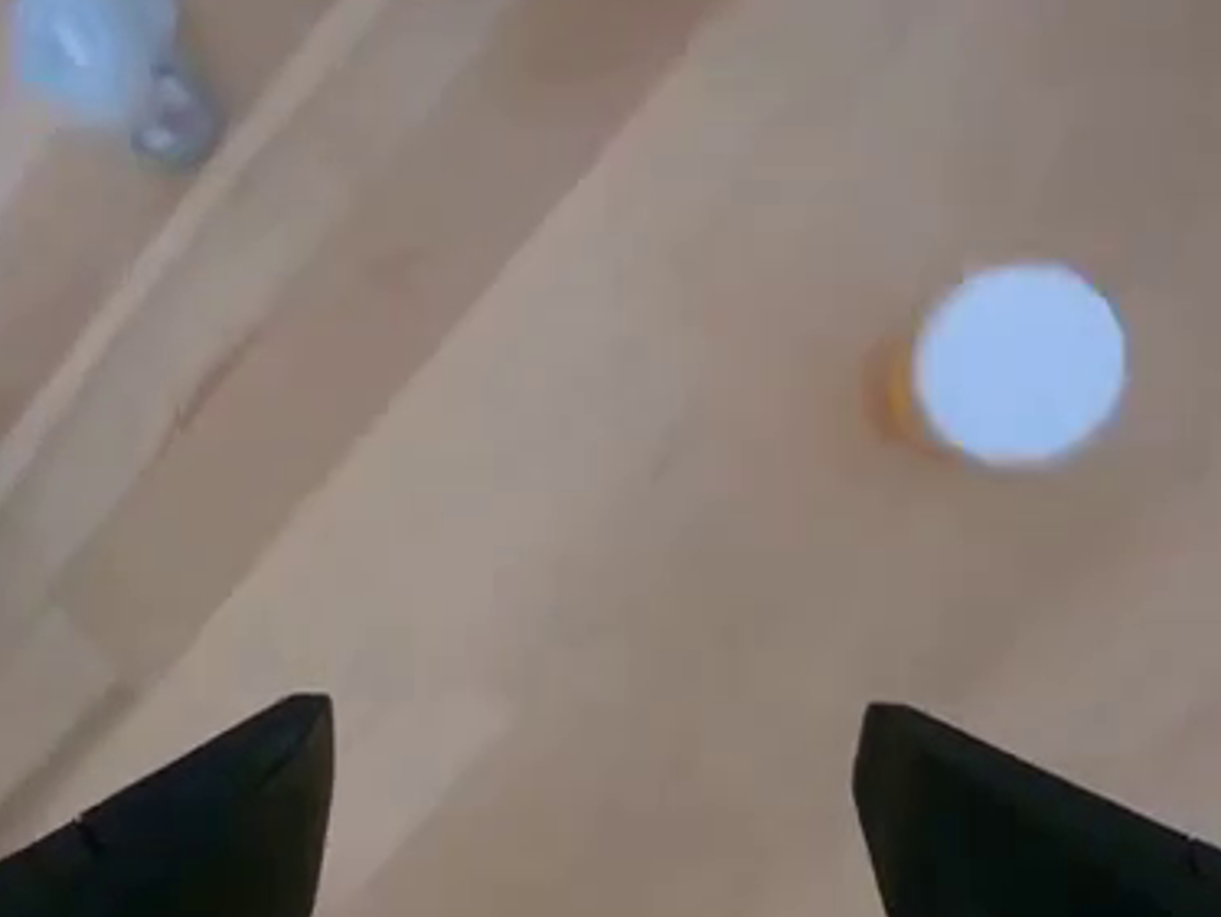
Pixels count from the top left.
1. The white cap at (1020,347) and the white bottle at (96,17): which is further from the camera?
the white bottle
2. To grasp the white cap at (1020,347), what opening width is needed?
4.5 centimeters
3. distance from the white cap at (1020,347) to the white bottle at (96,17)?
24.6 centimeters
